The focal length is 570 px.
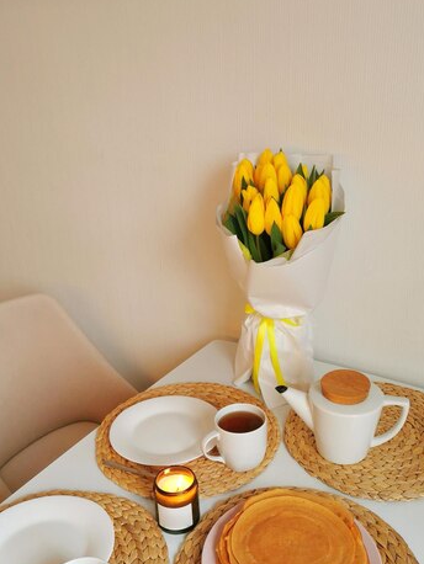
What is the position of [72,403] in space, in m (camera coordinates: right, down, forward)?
(-0.34, 0.30, 1.40)

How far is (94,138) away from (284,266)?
649mm

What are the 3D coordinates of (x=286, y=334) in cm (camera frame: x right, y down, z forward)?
(13, 9, 101)

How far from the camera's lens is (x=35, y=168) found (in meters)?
1.46

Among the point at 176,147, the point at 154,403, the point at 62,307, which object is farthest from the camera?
the point at 62,307

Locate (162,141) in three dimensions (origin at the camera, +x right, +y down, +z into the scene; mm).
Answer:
(-105, -298, 1229)

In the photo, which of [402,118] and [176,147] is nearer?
[402,118]

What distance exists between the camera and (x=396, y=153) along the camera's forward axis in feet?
3.24

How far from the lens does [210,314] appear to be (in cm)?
131

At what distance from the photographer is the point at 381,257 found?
3.49 ft

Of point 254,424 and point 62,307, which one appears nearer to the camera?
point 254,424

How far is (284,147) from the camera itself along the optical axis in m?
1.09

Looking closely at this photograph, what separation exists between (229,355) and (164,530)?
1.67 feet

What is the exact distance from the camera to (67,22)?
1.27 meters

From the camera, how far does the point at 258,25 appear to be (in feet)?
3.42

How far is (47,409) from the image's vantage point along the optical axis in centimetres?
138

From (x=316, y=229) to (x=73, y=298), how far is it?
0.83 meters

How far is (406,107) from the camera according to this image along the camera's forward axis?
3.14ft

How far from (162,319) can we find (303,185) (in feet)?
1.91

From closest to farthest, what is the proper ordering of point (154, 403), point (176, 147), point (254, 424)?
point (254, 424)
point (154, 403)
point (176, 147)

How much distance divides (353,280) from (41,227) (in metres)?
0.84

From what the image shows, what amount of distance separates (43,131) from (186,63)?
17.7 inches

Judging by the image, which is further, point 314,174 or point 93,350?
point 93,350
